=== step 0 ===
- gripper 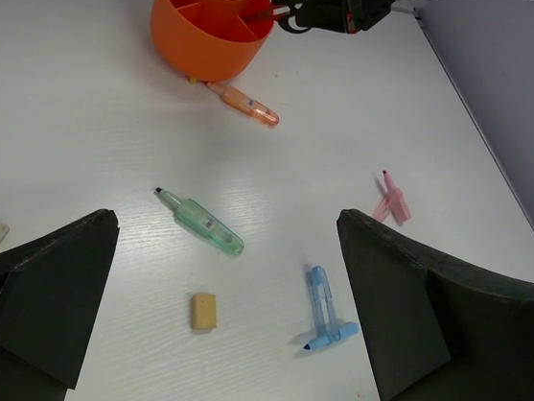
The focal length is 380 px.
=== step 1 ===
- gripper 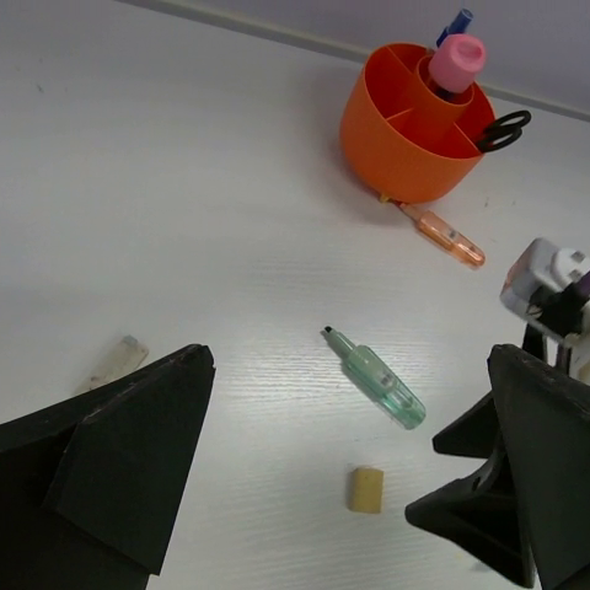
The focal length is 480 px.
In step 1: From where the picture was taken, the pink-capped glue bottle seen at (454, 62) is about 16 inches away.
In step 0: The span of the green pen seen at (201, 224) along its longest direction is 4 inches.
